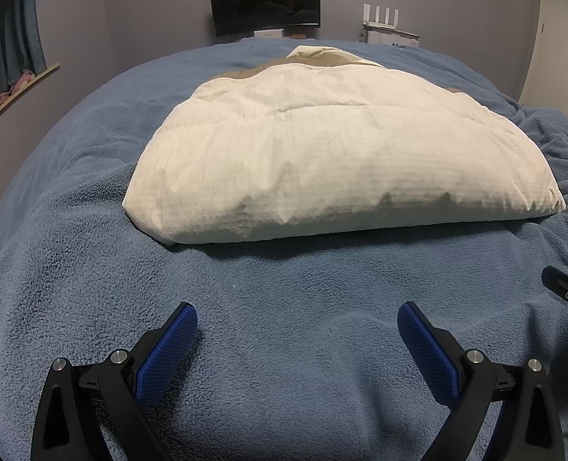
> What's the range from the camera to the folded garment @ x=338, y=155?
~18.5 centimeters
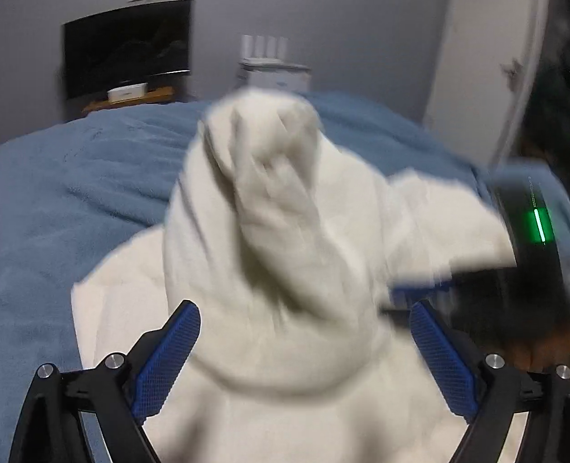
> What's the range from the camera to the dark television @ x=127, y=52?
~105.6 centimeters
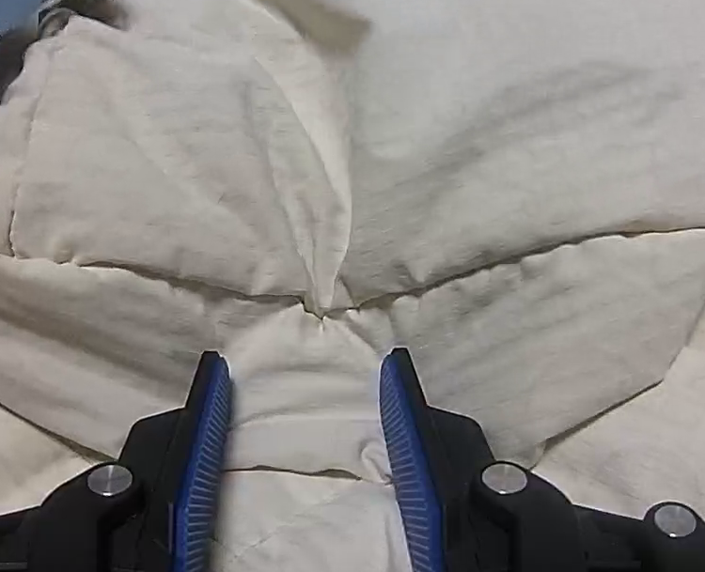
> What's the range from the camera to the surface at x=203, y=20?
~14.4 centimeters
